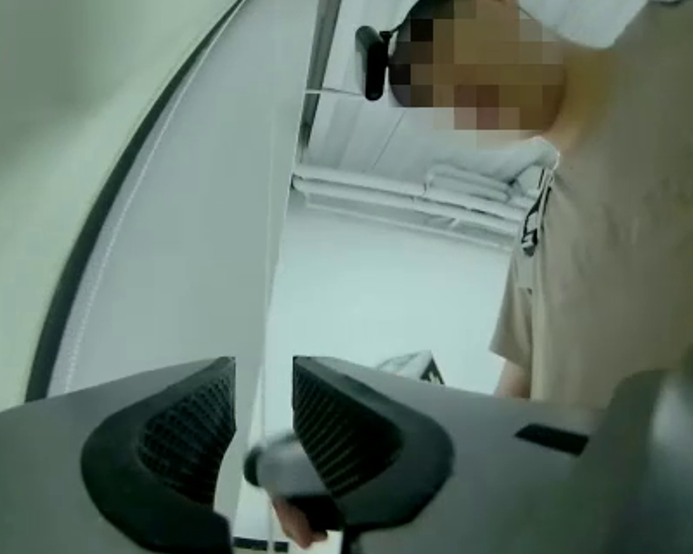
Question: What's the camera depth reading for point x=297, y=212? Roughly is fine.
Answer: 7ft.

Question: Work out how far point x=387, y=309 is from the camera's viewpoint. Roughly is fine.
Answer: 7ft.

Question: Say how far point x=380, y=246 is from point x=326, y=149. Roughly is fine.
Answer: 3ft.

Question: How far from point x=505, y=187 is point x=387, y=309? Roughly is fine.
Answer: 5ft.

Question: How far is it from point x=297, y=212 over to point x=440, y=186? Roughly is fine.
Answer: 4ft.

